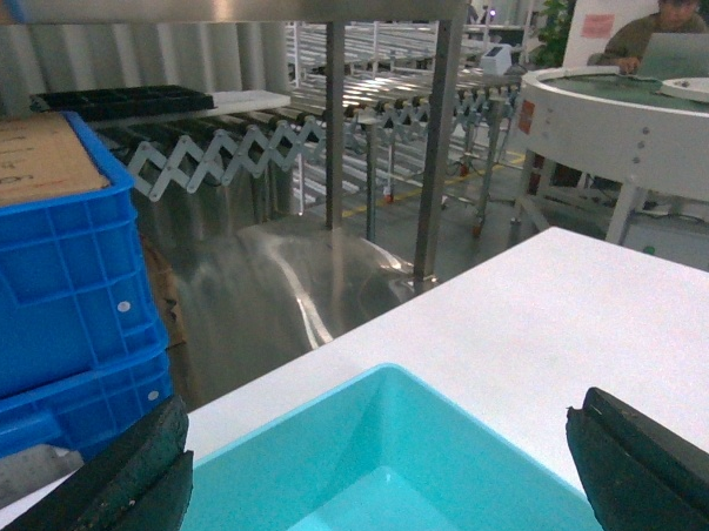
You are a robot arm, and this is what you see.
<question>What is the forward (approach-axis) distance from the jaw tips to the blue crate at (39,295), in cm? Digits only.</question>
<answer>25.3</answer>
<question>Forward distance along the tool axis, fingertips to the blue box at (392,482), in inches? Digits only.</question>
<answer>6.8</answer>
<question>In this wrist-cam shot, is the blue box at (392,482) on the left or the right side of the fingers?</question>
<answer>right</answer>
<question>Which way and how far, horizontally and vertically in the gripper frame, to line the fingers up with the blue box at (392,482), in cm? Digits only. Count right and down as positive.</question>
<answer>[3.1, 25.1]</answer>
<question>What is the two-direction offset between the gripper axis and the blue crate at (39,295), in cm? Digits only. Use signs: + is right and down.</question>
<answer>[-25.1, 12.3]</answer>
